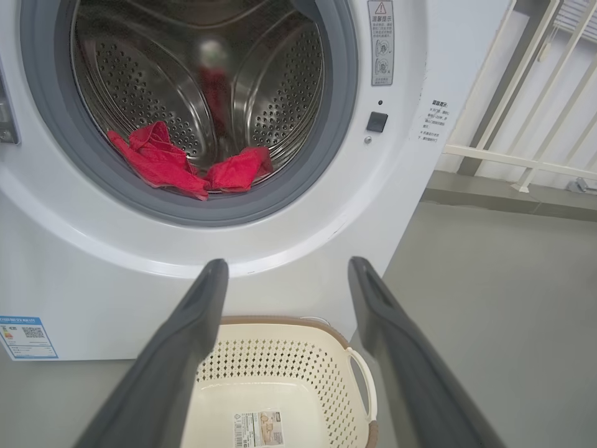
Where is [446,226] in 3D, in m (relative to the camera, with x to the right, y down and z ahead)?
(0.603, 0.012, 1.247)

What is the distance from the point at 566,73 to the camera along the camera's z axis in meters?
1.29

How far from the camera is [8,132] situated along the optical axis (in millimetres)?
282

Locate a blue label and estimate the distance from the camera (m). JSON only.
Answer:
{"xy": [24, 336], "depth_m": 0.406}

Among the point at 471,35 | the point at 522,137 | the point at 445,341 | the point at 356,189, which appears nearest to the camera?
the point at 471,35

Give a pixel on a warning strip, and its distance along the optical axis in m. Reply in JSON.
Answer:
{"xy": [381, 42], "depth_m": 0.307}

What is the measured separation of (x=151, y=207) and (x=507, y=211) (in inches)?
67.84

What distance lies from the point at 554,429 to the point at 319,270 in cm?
66.1

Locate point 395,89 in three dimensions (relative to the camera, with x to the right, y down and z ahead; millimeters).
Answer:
(105, -146, 334)

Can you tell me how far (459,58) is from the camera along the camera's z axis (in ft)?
0.99

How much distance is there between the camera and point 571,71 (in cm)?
128.2

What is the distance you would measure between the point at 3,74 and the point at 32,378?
1.363ft

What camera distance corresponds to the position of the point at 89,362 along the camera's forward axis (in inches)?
17.83

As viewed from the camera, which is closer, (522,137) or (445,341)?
(445,341)

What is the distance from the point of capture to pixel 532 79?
1306 mm

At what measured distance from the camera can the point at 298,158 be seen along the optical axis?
1.279ft

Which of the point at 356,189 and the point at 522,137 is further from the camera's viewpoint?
the point at 522,137

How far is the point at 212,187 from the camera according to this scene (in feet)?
1.36

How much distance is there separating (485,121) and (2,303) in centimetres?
170.8
